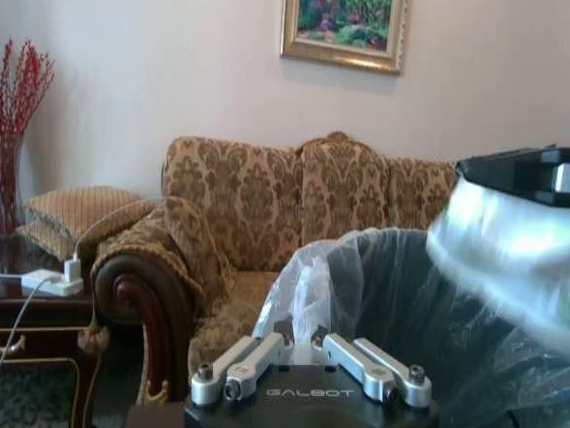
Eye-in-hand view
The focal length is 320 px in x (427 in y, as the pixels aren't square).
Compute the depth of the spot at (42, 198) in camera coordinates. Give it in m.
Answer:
1.44 m
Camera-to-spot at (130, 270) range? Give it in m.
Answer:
1.08 m
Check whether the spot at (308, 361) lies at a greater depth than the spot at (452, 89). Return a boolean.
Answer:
False
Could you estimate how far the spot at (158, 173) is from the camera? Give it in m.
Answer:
1.90 m
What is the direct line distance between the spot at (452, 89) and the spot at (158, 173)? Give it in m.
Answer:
2.01 m
